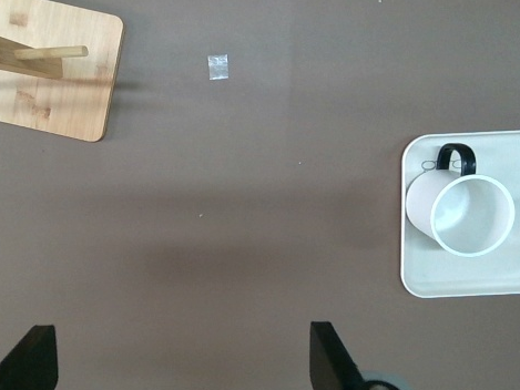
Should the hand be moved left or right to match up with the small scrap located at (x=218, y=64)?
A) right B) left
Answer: A
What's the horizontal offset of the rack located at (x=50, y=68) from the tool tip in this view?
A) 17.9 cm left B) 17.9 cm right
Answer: A
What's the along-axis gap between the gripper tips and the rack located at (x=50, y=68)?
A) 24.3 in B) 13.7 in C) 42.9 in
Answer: B
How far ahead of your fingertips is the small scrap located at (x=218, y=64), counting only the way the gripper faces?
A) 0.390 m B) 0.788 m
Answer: A
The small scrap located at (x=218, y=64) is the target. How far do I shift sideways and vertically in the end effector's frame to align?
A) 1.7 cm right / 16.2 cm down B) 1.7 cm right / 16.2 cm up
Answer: B
